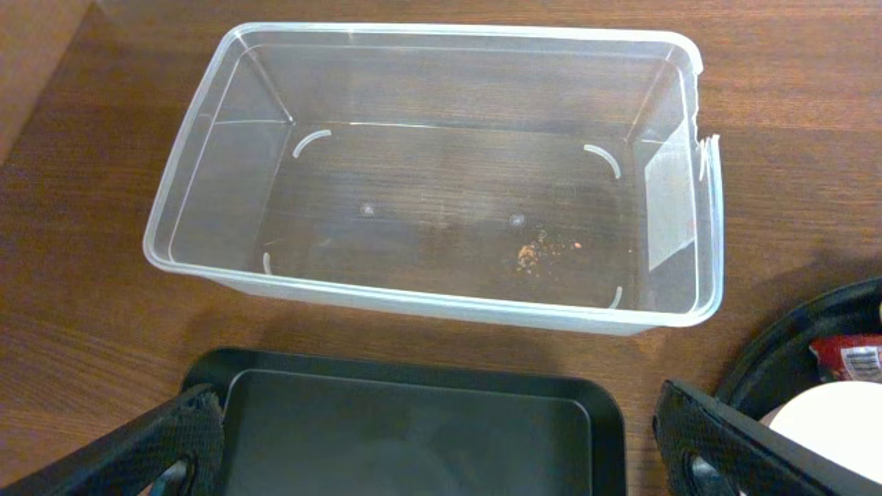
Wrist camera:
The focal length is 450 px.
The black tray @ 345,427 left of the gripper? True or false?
True
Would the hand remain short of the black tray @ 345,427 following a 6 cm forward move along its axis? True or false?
True
